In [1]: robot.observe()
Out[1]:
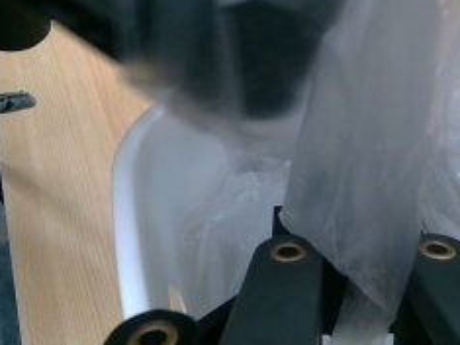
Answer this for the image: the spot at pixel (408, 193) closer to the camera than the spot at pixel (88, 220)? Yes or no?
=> Yes
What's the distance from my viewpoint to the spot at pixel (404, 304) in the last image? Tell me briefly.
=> Roughly 7.0 cm from the viewpoint.
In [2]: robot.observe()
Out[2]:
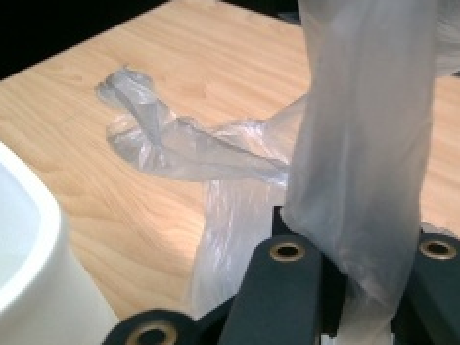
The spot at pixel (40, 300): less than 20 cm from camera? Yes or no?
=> Yes
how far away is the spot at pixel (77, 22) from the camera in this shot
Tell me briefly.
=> Depth: 129.4 cm.
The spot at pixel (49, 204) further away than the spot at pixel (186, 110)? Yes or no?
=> No
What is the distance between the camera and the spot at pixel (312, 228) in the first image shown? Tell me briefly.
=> It's roughly 8.1 cm from the lens.
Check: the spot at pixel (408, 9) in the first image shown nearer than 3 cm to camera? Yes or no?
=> No
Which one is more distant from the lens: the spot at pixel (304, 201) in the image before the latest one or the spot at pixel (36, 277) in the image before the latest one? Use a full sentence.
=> The spot at pixel (36, 277) in the image before the latest one is farther.
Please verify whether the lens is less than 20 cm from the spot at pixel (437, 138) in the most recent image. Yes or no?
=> No
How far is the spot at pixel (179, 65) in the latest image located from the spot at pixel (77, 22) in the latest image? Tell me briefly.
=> I'd say 89.5 cm.
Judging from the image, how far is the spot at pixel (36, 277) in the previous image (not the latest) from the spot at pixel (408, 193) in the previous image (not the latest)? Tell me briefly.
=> Just about 27.5 cm.
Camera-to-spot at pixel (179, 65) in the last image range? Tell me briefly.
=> Its depth is about 53.7 cm.
